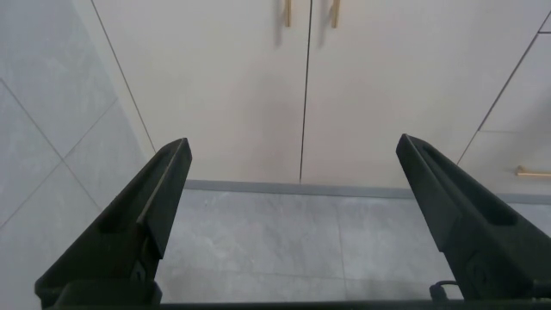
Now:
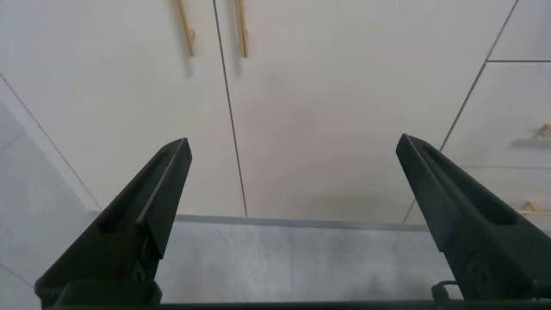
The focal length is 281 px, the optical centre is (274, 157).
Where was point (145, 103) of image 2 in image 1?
[238, 69]
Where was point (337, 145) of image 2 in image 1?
[397, 111]
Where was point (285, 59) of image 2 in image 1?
[369, 30]
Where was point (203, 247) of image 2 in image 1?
[256, 213]
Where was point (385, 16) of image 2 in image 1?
out of view
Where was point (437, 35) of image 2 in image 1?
[500, 10]
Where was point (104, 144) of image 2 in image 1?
[189, 109]
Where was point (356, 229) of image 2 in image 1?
[394, 199]
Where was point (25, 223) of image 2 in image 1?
[117, 179]
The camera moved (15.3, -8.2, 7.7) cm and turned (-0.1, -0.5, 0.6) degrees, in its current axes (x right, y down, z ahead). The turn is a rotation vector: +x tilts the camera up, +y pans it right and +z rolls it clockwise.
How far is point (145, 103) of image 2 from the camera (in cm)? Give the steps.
Match in image 1: (238, 69)
Lens distortion: small
Corrected for the turn = (238, 69) rotated by (0.1, 0.5, -0.6) degrees = (240, 69)
Parallax in x = 240 - 145 = 95 px
Pixels from centre = 240 - 274 = -34 px
Depth = (focal length * move right - pixels from centre * move ahead) / parallax = (281 * 15.3 - (-34) * 7.7) / 95 = (4299.3 - (-261.8)) / 95 = 4561.1 / 95 = 48.0 cm
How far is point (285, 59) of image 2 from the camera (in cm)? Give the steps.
Match in image 1: (369, 30)
Lens distortion: small
Corrected for the turn = (369, 30) rotated by (0.1, 0.5, -0.6) degrees = (370, 28)
Parallax in x = 370 - 285 = 85 px
Pixels from centre = 370 - 274 = 96 px
Depth = (focal length * move right - pixels from centre * move ahead) / parallax = (281 * 15.3 - 96 * 7.7) / 85 = (4299.3 - 739.2) / 85 = 3560.1 / 85 = 41.9 cm
